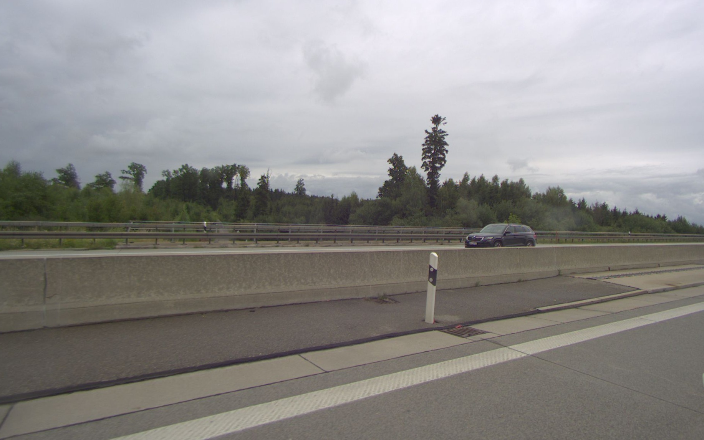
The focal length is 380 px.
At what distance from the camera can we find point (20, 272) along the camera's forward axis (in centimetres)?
494

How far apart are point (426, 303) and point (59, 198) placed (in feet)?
166

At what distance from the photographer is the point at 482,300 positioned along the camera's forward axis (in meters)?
7.48

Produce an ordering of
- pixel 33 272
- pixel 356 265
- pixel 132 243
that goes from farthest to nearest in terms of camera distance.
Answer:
pixel 132 243 → pixel 356 265 → pixel 33 272

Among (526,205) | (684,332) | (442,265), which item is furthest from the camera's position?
(526,205)

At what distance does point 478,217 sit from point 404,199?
47.3ft

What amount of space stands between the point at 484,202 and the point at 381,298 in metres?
65.1

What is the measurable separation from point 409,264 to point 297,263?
2657 millimetres

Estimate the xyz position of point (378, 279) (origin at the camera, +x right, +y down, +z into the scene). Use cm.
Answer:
(56, 119, 782)

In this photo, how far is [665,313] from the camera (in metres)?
6.71

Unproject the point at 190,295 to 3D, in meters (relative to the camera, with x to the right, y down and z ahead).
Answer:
(-2.51, 1.12, 5.90)

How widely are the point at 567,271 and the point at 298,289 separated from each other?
882 centimetres

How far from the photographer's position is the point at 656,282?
33.0 feet

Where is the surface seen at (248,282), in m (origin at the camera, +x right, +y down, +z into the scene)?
(-1.76, 1.01, 6.45)

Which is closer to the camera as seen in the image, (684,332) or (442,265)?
(684,332)

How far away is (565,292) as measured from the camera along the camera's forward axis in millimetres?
8380

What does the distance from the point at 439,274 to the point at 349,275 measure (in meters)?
2.44

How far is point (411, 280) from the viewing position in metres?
8.25

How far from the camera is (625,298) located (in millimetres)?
8146

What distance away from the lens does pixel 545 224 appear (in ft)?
235

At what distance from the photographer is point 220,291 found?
20.2 ft

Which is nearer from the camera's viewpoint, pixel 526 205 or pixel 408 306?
pixel 408 306
